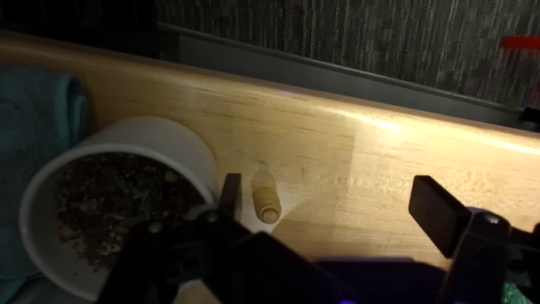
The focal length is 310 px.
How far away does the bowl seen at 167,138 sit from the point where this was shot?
About 5.7 inches.

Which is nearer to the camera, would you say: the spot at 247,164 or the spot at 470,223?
The spot at 470,223.

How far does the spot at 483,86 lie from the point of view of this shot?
About 41.2 inches.

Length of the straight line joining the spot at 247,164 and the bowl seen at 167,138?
About 2.1 inches.

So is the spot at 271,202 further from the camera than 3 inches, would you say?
Yes.

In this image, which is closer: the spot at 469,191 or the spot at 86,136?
The spot at 86,136.

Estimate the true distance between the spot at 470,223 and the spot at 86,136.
About 7.3 inches.

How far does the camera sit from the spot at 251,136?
About 7.0 inches.

